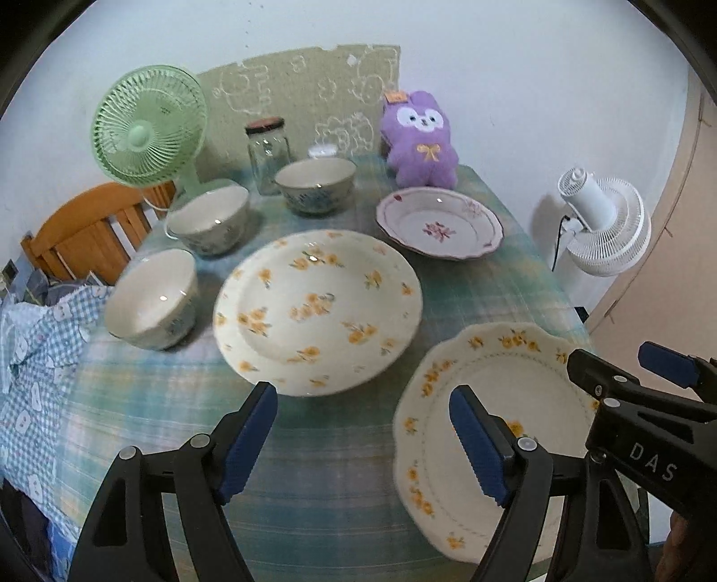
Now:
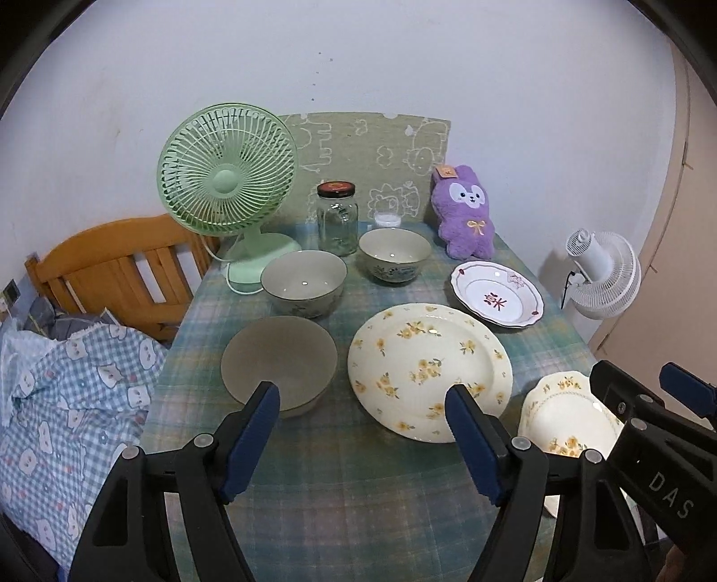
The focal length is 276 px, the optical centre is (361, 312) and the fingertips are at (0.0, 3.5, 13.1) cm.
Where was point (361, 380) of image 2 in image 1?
[224, 312]
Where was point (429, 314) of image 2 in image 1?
[331, 242]
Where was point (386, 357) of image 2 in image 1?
[270, 290]
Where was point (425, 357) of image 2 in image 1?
[316, 291]
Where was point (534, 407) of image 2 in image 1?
[449, 368]
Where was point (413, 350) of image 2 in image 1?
[305, 282]
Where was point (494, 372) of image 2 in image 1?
[394, 311]
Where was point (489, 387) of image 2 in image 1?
[382, 331]
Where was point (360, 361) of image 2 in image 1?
[232, 293]
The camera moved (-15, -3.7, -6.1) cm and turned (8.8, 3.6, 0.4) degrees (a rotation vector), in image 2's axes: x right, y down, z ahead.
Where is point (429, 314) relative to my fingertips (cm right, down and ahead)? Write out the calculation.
In image 1: (331, 242)
Lens distortion: small
With the camera's turn undone = (331, 242) rotated by (-8.8, -3.6, -0.4) degrees = (314, 286)
Parallax in x = 314 - 429 = -115 px
Pixels from centre = 314 - 361 = -47 px
Depth = (focal length * move right - pixels from centre * move ahead) / parallax = (276 * (-15) - (-47) * (-6.1)) / (-115) = (-4140 - 286.7) / (-115) = -4426.7 / (-115) = 38.5 cm
Right of the camera: about 9.6 cm
Down from the camera: about 0.4 cm
From the fingertips = (right, down, depth) - fingertips = (9.6, 0.4, 38.5) - (0.0, 3.5, 13.1) = (9.6, -3.1, 25.4) cm
Is that point where the fingertips would close? no
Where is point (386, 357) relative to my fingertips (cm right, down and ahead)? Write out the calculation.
In image 1: (270, 290)
Lens distortion: small
With the camera's turn undone = (270, 290) rotated by (-8.8, -3.6, -0.4) degrees = (250, 333)
Parallax in x = 250 - 386 = -136 px
Pixels from centre = 250 - 361 = -111 px
Depth = (focal length * move right - pixels from centre * move ahead) / parallax = (276 * (-15) - (-111) * (-6.1)) / (-136) = (-4140 - 677.1) / (-136) = -4817.1 / (-136) = 35.4 cm
Right of the camera = (x - centre x) * depth / focal length = (386 - 361) * 35.4 / 276 = 3.2 cm
Down from the camera = (y - centre y) * depth / focal length = (357 - 312) * 35.4 / 276 = 5.8 cm
From the fingertips = (right, down, depth) - fingertips = (3.2, 5.8, 35.4) - (0.0, 3.5, 13.1) = (3.2, 2.3, 22.3) cm
Is that point where the fingertips would close? no
